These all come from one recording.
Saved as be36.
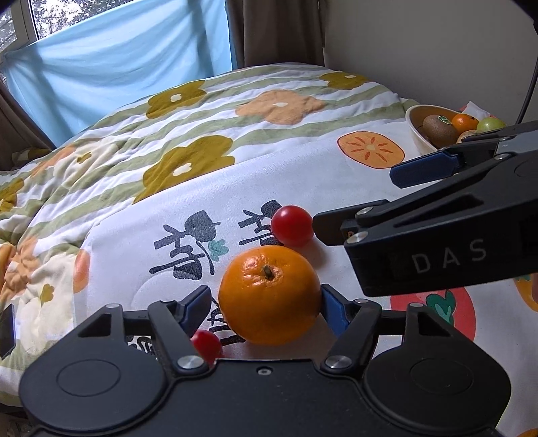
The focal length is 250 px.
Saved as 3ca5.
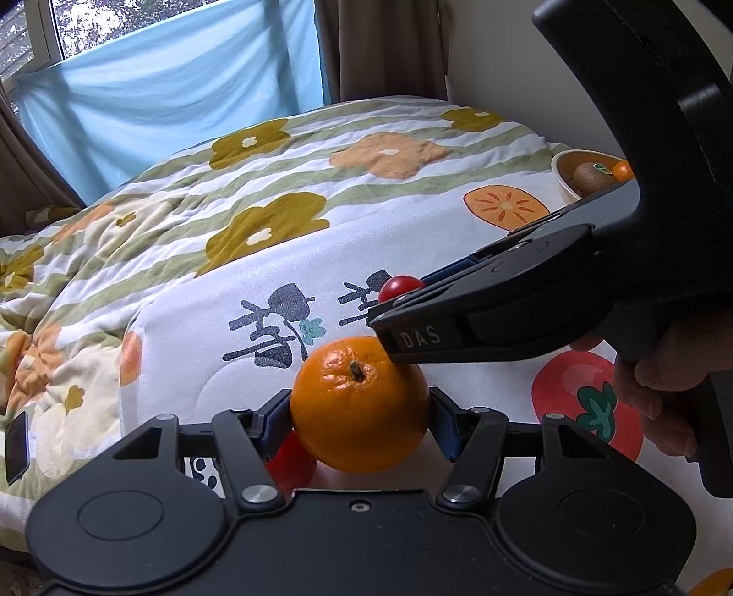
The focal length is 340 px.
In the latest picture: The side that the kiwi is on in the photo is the right.
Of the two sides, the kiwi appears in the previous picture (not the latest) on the right.
